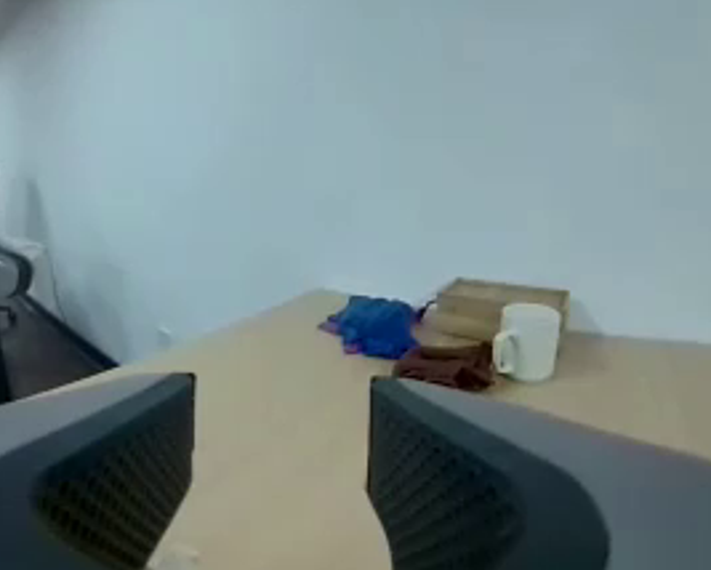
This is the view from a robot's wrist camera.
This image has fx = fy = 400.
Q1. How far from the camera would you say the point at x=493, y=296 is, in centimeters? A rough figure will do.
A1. ~82 centimeters

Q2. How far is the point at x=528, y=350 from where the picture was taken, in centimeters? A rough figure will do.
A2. ~62 centimeters

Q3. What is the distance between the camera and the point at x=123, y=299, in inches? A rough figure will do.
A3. ~62 inches

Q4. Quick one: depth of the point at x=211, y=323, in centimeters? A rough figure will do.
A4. ~132 centimeters

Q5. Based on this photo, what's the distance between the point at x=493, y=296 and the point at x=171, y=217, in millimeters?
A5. ~1060 millimeters

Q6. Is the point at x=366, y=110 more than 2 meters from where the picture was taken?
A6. no

